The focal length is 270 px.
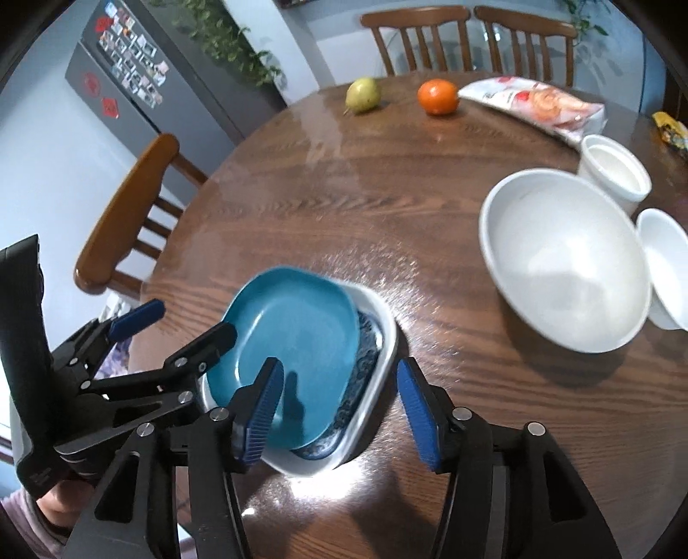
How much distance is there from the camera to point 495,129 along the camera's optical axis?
0.257 metres

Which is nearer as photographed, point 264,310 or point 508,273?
point 508,273

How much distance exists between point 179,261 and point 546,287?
45.8 centimetres

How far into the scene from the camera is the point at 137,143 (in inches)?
40.05

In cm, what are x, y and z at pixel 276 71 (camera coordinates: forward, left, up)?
(93.7, 32.4, 110.6)

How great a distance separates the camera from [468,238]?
0.209 metres

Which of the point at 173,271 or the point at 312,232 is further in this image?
the point at 173,271

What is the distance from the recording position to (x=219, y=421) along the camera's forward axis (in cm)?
7.1

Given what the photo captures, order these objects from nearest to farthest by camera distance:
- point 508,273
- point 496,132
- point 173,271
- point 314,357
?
point 508,273, point 314,357, point 496,132, point 173,271

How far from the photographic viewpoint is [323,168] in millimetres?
323

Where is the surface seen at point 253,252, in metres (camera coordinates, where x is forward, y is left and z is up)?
(0.295, 0.102, 0.049)

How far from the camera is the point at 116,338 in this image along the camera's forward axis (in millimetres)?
139

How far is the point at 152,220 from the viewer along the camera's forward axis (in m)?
0.462

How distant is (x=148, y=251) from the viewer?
0.443 meters

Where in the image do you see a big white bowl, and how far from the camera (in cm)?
[563,258], 16.1 cm

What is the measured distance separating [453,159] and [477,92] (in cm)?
17.9

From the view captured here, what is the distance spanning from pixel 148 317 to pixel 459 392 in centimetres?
24.6

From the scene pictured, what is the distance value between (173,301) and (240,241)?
13.2 centimetres
